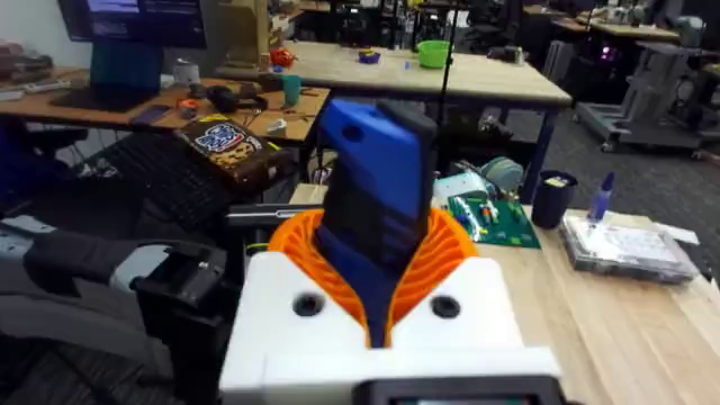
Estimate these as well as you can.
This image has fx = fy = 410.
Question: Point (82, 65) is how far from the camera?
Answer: 229 centimetres.

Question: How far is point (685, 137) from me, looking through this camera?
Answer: 357 centimetres or so.

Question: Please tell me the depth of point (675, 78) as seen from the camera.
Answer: It's about 359 centimetres away.

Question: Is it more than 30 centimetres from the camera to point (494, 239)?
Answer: yes

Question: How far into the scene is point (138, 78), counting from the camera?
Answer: Point (138, 78) sits about 173 centimetres away.

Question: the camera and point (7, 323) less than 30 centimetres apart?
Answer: no

